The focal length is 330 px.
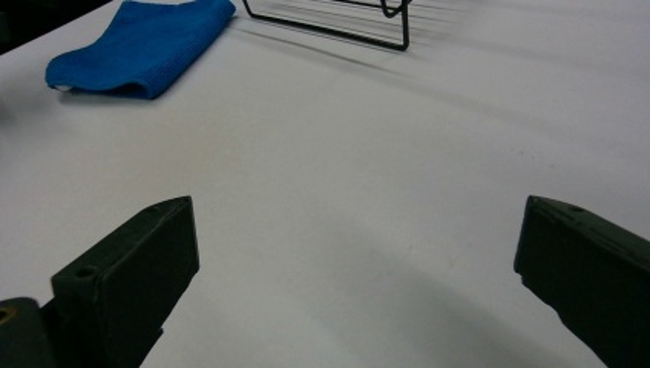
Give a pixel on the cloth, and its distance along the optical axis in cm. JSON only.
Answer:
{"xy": [143, 46], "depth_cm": 35.2}

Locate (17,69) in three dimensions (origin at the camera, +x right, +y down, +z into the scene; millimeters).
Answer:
(-386, -143, 418)

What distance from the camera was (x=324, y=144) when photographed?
208mm

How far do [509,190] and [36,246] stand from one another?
0.276 metres

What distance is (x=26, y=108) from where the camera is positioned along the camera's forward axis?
341 mm

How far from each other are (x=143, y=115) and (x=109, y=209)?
100mm

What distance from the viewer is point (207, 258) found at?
0.567ft

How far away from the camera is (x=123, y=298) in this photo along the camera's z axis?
2.41 inches

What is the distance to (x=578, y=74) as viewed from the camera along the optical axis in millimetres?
199

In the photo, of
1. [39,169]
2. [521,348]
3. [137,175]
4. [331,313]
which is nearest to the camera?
[521,348]

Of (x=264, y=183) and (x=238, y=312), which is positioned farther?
(x=264, y=183)

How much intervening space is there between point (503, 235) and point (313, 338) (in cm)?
9.3

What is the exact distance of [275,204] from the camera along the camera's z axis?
0.186 metres

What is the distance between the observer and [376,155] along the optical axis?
0.193 metres

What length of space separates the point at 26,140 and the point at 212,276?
0.264m

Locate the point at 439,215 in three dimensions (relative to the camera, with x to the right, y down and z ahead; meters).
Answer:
(0.055, 0.015, 0.159)

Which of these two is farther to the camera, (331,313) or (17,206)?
(17,206)

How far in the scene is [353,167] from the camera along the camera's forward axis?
7.51 inches
